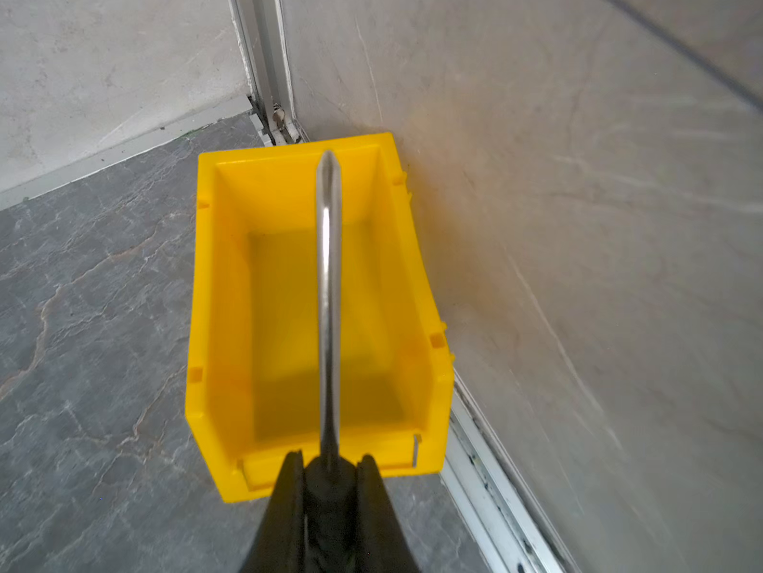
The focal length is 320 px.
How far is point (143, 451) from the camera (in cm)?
20.9
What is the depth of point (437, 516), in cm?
19.4
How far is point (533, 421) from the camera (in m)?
0.198
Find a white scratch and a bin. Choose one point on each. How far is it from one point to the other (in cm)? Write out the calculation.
White scratch: at (355, 17), depth ≈ 19.0 cm
Bin: at (229, 387), depth ≈ 17.6 cm
Difference across the image ≈ 21.1 cm
Depth difference = 19.0 - 17.6 = 1.4 cm
Distance = √(difference across the image² + depth difference²) = √(21.1² + 1.4²) = 21.1 cm
